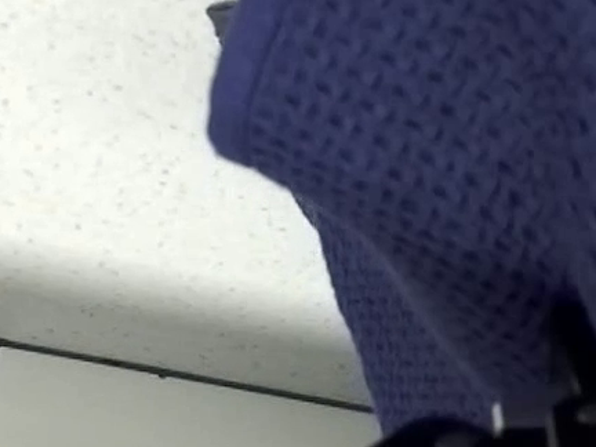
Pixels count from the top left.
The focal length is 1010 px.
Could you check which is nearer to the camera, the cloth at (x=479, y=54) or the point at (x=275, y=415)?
the cloth at (x=479, y=54)
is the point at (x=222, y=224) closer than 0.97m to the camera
yes
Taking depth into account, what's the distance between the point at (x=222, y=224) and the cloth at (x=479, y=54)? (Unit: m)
0.299m
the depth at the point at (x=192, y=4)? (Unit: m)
0.350m
